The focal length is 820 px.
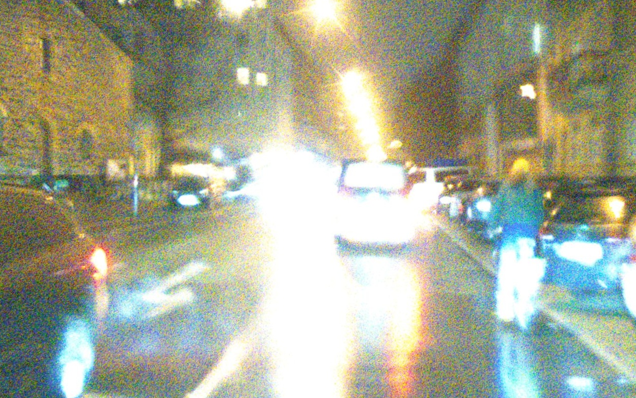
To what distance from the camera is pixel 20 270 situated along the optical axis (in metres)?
4.99

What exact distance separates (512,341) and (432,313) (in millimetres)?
1249

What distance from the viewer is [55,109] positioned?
3873cm

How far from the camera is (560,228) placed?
9.67 meters

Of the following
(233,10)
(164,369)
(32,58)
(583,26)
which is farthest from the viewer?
(233,10)

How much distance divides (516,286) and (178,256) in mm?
8678

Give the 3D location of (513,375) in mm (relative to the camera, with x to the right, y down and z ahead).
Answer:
(2087, 1800, 8669)

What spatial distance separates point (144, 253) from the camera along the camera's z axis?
53.1ft

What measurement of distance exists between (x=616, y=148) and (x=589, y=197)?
816 inches

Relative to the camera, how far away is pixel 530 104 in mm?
44970

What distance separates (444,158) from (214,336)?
29895mm

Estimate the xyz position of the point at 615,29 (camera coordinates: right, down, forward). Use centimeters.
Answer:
(1069, -583, 2874)

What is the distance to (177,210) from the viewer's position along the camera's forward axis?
115ft

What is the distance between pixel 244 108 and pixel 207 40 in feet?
23.3

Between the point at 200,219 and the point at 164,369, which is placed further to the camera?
the point at 200,219

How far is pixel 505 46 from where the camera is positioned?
5797cm

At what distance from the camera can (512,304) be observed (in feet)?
28.8

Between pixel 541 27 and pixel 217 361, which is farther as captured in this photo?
pixel 541 27

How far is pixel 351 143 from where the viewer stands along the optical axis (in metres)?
62.0

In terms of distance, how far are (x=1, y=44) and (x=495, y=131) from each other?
41.0 m

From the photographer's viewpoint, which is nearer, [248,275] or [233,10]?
[248,275]

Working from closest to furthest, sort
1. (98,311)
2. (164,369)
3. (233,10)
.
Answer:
(98,311) < (164,369) < (233,10)

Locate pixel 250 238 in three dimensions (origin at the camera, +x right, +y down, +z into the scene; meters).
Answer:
(-1.61, 0.90, 20.17)
